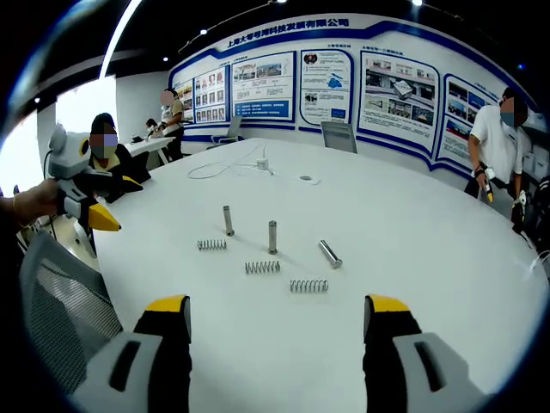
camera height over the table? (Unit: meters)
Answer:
0.213 metres.
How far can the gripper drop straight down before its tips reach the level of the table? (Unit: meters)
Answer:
0.094 metres.
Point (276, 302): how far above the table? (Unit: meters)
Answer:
0.000 metres.
